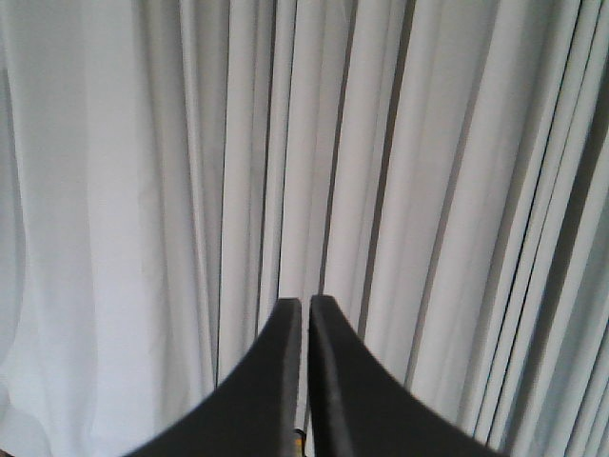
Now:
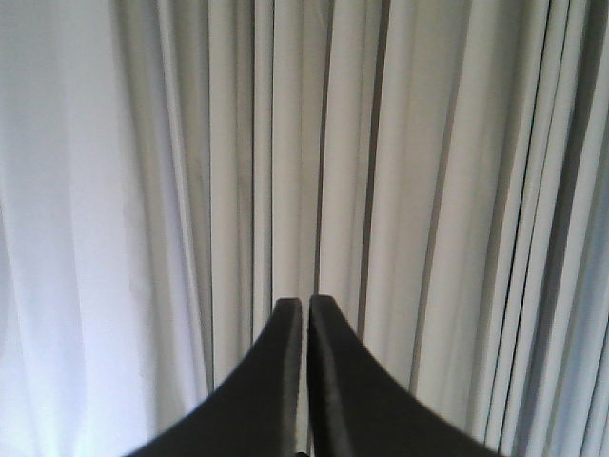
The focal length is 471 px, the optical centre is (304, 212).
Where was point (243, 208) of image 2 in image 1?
[255, 201]
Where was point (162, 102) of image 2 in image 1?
[179, 93]
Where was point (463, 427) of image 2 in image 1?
[456, 416]
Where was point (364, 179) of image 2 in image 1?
[377, 178]
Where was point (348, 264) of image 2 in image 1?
[355, 260]
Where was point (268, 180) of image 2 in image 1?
[281, 176]
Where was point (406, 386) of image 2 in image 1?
[404, 376]
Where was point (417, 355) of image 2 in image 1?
[416, 349]
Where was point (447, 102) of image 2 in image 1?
[465, 106]
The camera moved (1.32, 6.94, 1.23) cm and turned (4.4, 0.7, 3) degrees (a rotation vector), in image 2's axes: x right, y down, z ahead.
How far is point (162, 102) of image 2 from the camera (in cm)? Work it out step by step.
In image 1: (179, 93)
Lens distortion: small
With the camera's turn undone = (179, 93) rotated by (-4.4, -0.7, -3) degrees = (170, 137)
Parallax in y = 137 - 102 = 35 px
Pixels from centre = 137 - 212 = -75 px
Depth = (focal length · move down - pixels from centre · move ahead) / parallax = (471 · 6.94 - (-75) · 1.23) / 35 = (3268.74 - (-92.25)) / 35 = 3360.99 / 35 = 96.0 cm
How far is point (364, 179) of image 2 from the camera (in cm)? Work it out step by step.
In image 1: (377, 178)
Lens distortion: small
With the camera's turn undone = (377, 178) rotated by (-4.4, -0.7, -3) degrees = (370, 211)
Parallax in y = 211 - 179 = 32 px
Pixels from centre = 211 - 212 = -1 px
Depth = (focal length · move down - pixels from centre · move ahead) / parallax = (471 · 6.94 - (-1) · 1.23) / 32 = (3268.74 - (-1.23)) / 32 = 3269.97 / 32 = 102.2 cm
